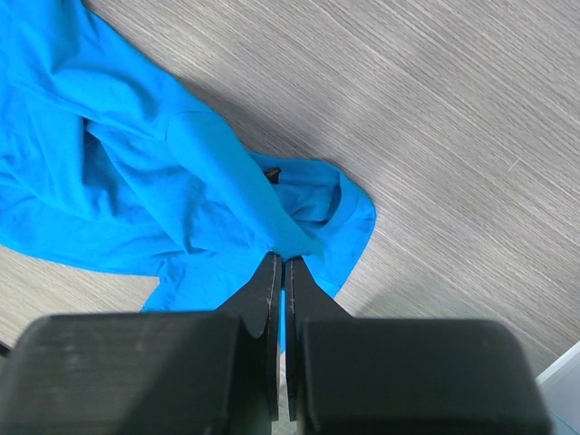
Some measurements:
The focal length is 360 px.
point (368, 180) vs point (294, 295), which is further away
point (368, 180)
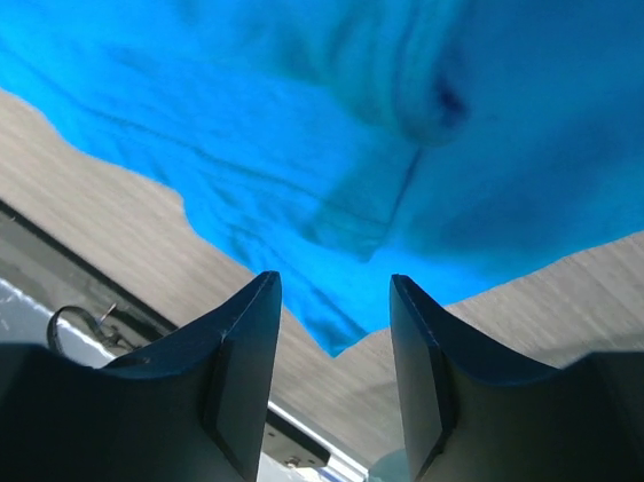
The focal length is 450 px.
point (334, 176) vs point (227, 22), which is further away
point (334, 176)
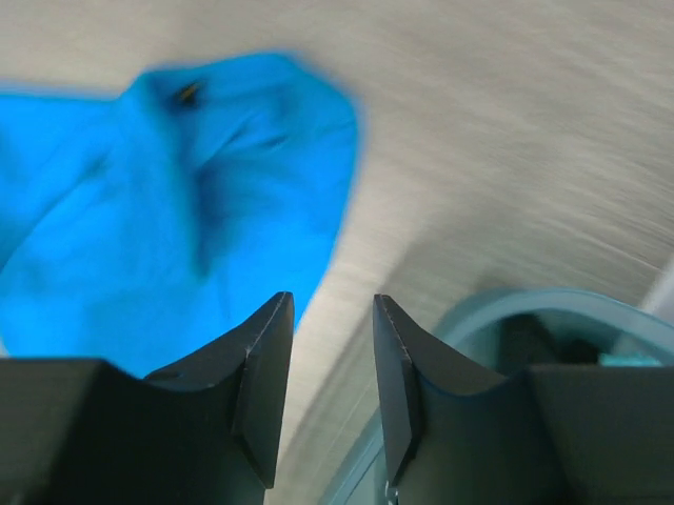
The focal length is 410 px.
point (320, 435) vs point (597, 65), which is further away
point (320, 435)
